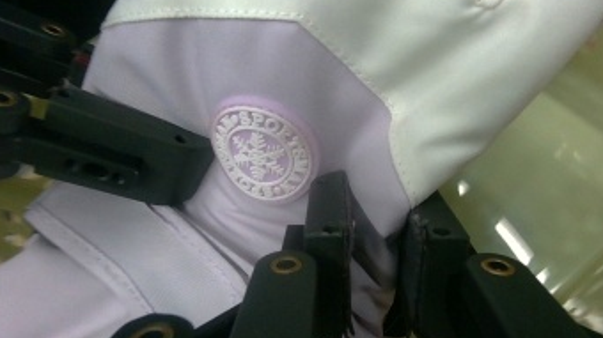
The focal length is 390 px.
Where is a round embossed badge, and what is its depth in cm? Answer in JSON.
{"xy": [265, 151], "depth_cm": 8.4}
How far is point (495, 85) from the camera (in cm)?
7.8
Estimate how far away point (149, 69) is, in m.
0.092
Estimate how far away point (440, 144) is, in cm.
7.9
